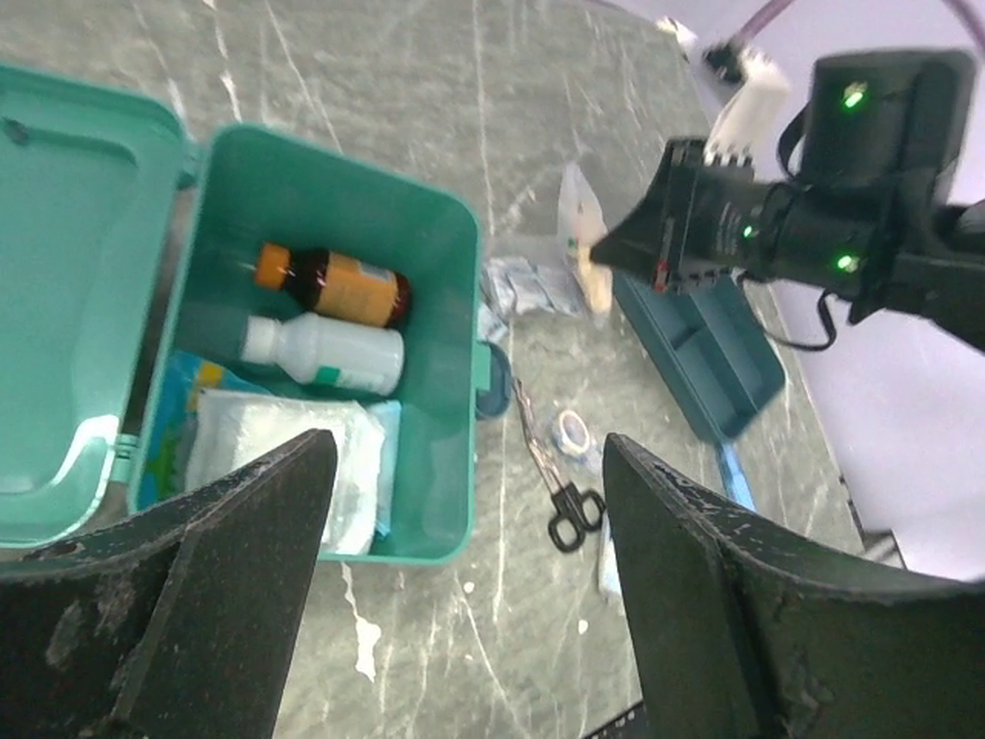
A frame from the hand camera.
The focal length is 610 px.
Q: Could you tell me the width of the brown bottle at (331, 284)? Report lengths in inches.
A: 1.7 in
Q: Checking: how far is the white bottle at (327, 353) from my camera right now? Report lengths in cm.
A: 38.0 cm
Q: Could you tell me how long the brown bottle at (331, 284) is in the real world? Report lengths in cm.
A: 10.2 cm
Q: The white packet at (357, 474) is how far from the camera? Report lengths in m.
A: 0.374 m
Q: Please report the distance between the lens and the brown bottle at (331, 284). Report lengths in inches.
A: 15.5 in
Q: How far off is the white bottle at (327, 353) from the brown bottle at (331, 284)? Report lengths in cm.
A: 4.8 cm
